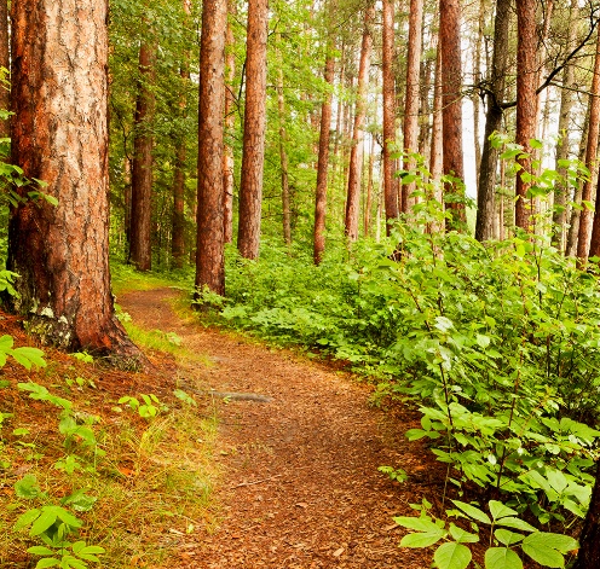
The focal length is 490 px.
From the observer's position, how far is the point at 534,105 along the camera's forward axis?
821cm

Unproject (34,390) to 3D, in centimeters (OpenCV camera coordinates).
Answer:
(-143, 58, 251)

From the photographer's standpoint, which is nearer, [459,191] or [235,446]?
[235,446]

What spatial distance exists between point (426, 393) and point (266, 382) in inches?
112

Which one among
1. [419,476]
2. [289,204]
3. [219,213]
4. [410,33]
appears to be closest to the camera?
[419,476]

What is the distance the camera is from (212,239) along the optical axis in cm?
887

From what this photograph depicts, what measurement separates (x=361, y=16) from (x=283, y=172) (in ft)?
19.0

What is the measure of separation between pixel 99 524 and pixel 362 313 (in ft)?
17.5

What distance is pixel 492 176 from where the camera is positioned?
9.59m

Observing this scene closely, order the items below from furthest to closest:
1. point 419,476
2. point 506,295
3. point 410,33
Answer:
point 410,33 → point 506,295 → point 419,476

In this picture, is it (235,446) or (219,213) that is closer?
(235,446)

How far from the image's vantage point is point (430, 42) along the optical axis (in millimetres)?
26880

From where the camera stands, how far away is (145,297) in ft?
35.2

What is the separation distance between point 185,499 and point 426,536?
1647mm

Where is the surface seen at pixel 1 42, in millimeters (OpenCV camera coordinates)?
(-7284, -5849, 11816)

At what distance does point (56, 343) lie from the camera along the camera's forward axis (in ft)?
12.0

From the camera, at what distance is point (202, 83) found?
8831mm

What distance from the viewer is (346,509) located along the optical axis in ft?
8.92

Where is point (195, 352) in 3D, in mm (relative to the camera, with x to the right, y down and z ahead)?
(-1441, 939, 6531)

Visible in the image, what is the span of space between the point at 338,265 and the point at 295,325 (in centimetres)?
215

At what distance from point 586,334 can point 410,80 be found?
40.7ft

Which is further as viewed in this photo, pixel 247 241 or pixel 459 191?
pixel 247 241

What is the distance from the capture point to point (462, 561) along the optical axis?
1442mm
